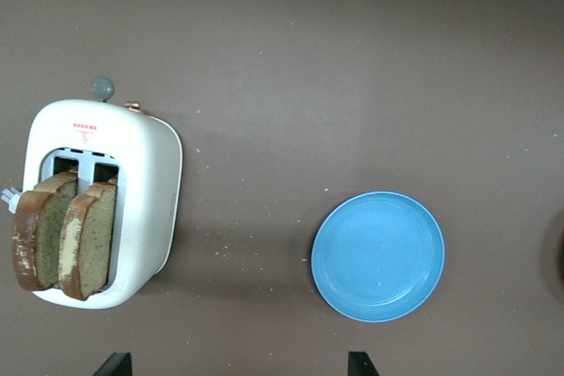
Does hugging the left side of the frame give less or more clearance from the toaster than hugging the right side? less
If the toaster were dragged vertically to the bottom of the photo, would the bottom-right quarter contain it? no
